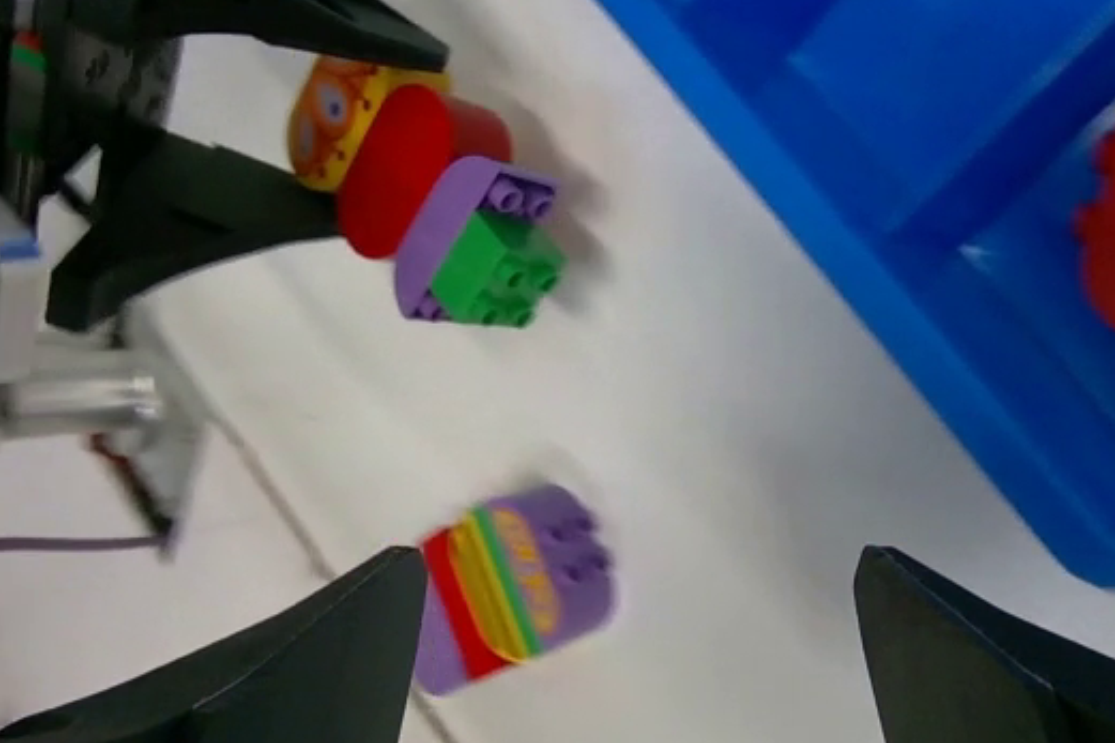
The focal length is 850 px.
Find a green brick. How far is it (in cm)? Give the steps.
Location: (501, 264)
Edges: (468, 321), (530, 224)
Size in the image = √((530 - 468)² + (321 - 224)²) = 115 px
True size ≈ 3.9 cm
Depth = focal length × true size / size in the image = 850 × 3.9 / 115 = 28.8 cm
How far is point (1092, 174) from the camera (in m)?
0.212
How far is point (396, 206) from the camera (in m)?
0.286
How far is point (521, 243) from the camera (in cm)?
27.2
